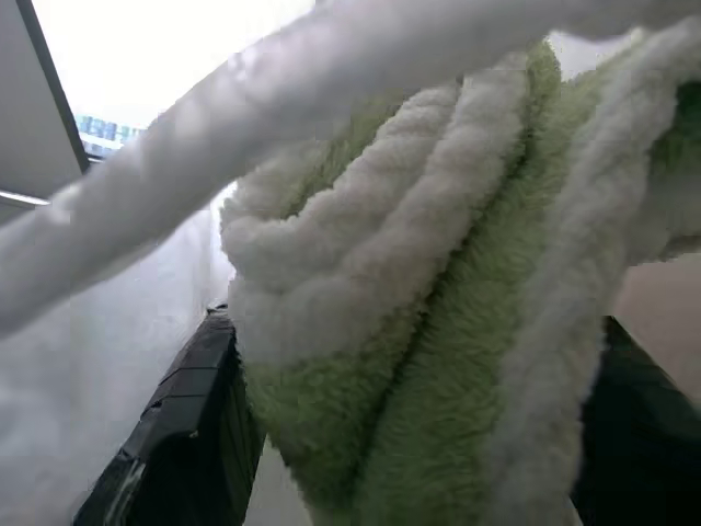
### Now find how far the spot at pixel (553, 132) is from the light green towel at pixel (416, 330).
About 3.6 cm

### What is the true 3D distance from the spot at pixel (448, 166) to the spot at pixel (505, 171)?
About 0.9 cm

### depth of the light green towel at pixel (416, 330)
About 6.2 cm

